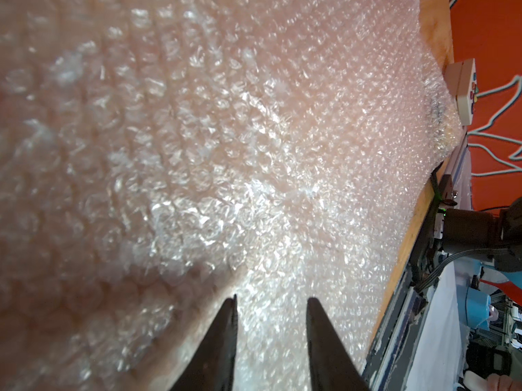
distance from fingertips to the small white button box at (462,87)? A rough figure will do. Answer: around 41 cm
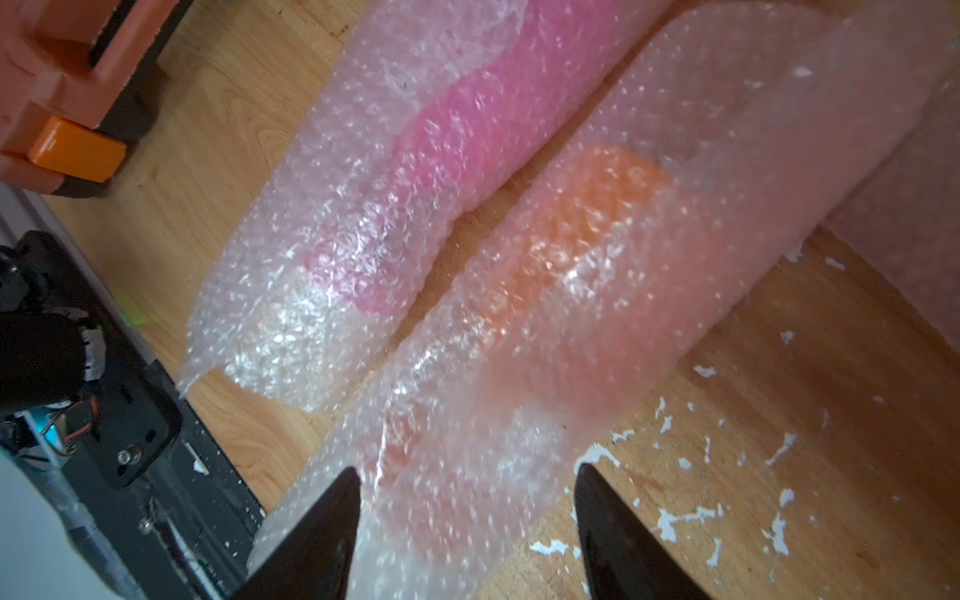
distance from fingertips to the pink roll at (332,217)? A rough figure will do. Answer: around 11 cm
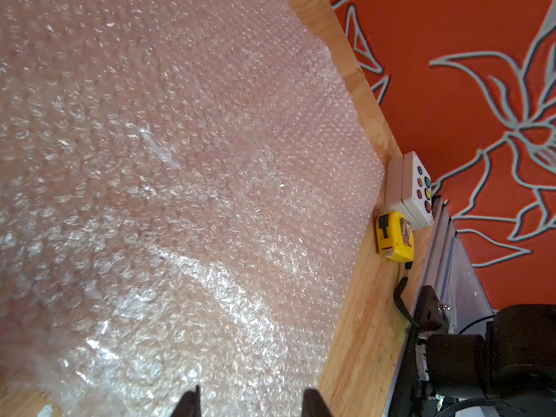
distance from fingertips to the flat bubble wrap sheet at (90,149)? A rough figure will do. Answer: around 15 cm
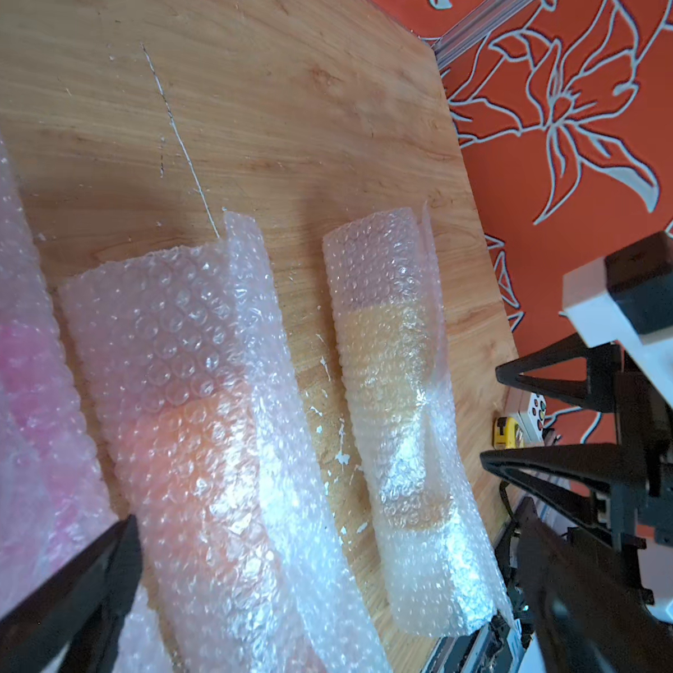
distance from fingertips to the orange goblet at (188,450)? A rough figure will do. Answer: around 9 cm
